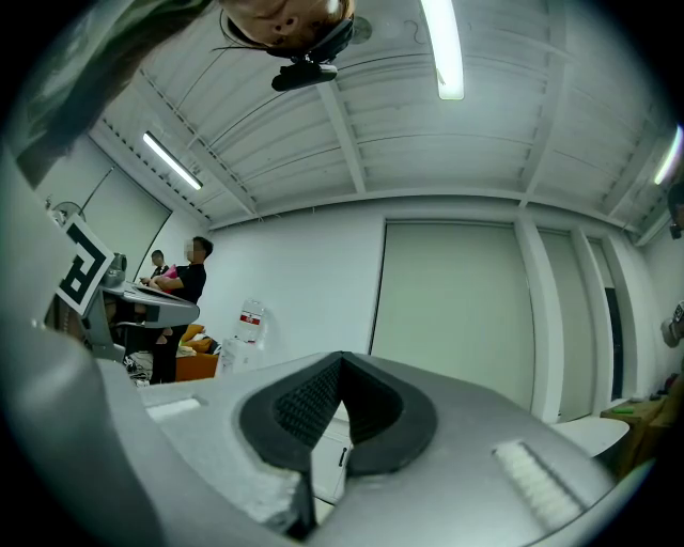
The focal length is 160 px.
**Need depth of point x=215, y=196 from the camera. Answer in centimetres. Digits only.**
236.3

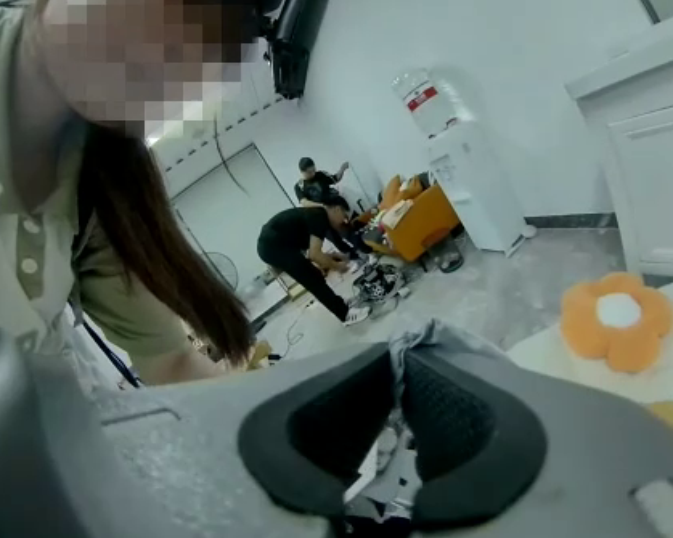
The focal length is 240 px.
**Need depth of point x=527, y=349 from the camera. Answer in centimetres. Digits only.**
52.5

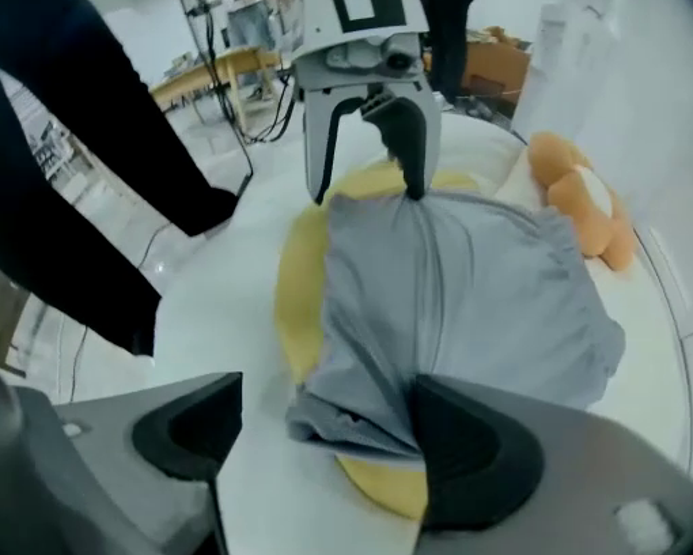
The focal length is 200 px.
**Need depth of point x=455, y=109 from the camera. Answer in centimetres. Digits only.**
113.9

